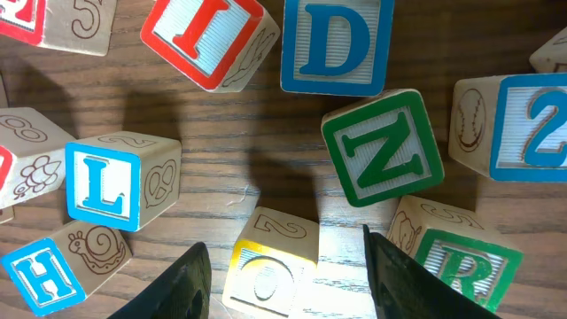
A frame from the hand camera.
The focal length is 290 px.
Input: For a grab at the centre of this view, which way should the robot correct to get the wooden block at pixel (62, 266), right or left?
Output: left
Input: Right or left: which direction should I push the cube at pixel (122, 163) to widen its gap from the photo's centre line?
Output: left
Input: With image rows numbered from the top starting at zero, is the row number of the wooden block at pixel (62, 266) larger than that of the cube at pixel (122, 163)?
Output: yes
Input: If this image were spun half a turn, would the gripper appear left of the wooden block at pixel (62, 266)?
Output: yes
